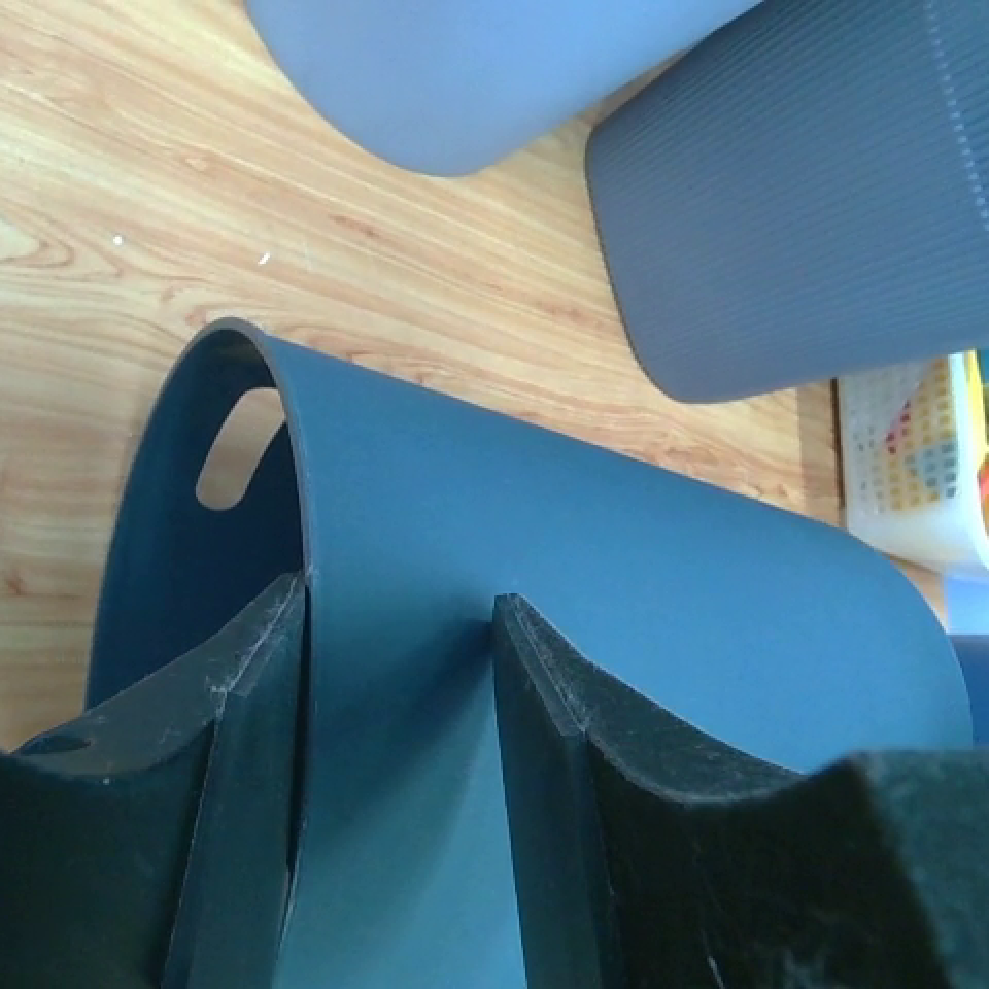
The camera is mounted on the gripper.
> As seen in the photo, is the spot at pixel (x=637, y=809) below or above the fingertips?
Below
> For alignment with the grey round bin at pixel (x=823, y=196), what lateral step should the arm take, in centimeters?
Right: 19.6 cm
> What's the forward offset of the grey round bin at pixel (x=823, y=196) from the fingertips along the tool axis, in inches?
11.2 in
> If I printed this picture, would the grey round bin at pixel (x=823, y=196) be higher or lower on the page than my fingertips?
Higher
